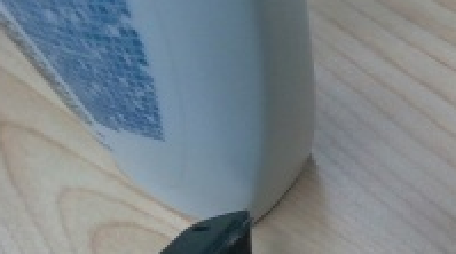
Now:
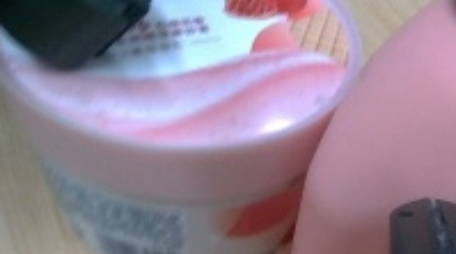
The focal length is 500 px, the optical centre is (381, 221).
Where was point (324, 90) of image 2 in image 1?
out of view
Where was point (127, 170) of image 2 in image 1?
out of view
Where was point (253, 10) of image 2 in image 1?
out of view
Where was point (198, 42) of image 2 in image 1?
out of view
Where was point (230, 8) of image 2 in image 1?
out of view
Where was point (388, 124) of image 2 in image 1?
out of view
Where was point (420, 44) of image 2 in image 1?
out of view
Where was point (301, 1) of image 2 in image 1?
out of view
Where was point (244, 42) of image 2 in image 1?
out of view
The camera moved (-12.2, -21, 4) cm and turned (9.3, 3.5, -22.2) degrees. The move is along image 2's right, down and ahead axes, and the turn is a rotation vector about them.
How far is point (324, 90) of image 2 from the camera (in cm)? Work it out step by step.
Match in image 1: out of view, so can't triangulate
Depth by eye ≈ 13.4 cm
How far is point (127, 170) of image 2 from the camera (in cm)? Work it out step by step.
Match in image 1: out of view, so can't triangulate
Depth by eye ≈ 11.8 cm
